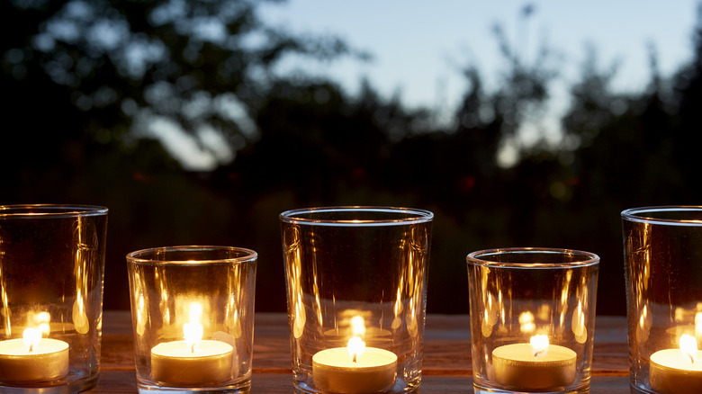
Straight-line distance, the point at 546,300 to the tea light candle at pixel 534,364: 3.0cm.
Straight-line distance, the point at 400,259 to the point at 571,298: 8.0cm.
The camera sees the tea light candle at pixel 534,364 at a depth of 48.2cm.
The picture puts the point at 414,313 at a depth of 50.5cm.
Measured from the camera, the point at 400,259 is 49.7cm away.
The camera is separated from the point at 571,298 by 49.1cm.
